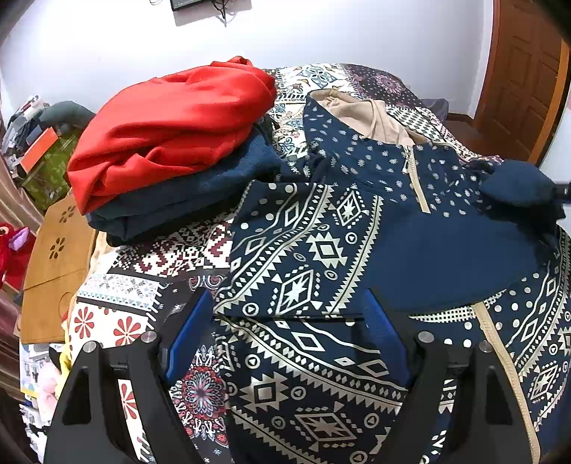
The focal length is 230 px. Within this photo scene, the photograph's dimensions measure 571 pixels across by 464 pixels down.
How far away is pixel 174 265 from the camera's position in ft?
0.812

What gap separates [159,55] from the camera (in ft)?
2.774

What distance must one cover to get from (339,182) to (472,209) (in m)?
0.216

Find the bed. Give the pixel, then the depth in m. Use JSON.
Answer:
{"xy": [145, 288], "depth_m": 0.222}

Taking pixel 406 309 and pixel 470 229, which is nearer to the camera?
pixel 406 309

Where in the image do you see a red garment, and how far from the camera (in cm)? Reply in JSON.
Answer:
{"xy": [168, 124], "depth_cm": 15.5}

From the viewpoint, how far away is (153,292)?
222 mm

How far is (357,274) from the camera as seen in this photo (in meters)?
0.191

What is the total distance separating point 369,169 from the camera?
10.96 inches

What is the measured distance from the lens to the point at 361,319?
0.550 ft

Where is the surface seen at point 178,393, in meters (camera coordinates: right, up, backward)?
(-0.101, -0.152, -0.158)

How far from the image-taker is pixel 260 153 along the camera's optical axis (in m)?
0.213

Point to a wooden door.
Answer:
[521, 76]

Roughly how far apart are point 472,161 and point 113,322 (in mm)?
582

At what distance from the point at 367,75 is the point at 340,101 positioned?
9.05 inches

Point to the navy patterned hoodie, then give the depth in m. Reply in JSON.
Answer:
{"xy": [428, 183], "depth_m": 0.281}

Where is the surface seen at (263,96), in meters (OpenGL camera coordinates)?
(-0.022, 0.132, -0.194)

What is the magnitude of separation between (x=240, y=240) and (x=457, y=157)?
36.8 centimetres

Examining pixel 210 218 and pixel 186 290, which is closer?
pixel 186 290

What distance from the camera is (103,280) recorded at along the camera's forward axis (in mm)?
216

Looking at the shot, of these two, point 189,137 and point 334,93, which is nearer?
point 189,137

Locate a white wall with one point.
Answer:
[323, 24]
